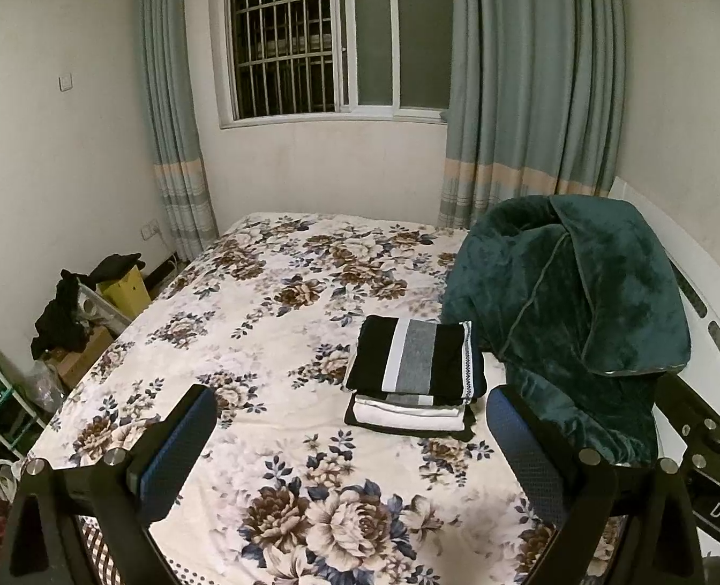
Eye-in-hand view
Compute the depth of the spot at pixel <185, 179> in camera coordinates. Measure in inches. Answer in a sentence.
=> By my estimate, the spot at pixel <185, 179> is 71.8 inches from the camera.
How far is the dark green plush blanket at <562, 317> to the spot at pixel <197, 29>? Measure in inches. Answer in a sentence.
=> distance from the dark green plush blanket at <562, 317> to the spot at pixel <197, 29> is roughly 91.1 inches
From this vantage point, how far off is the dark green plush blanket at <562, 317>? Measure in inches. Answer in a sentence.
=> The dark green plush blanket at <562, 317> appears at a camera distance of 31.4 inches.
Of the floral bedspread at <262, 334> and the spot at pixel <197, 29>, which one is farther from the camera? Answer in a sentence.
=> Comparing how far the spot at pixel <197, 29> and the floral bedspread at <262, 334> are from the camera, the farther is the spot at pixel <197, 29>.
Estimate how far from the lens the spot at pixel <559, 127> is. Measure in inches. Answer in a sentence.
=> The camera is separated from the spot at pixel <559, 127> by 46.2 inches.
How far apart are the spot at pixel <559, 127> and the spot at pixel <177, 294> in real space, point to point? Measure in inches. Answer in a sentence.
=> The distance separating the spot at pixel <559, 127> and the spot at pixel <177, 294> is roughly 71.7 inches.
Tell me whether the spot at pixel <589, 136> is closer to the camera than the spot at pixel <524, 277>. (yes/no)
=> No.
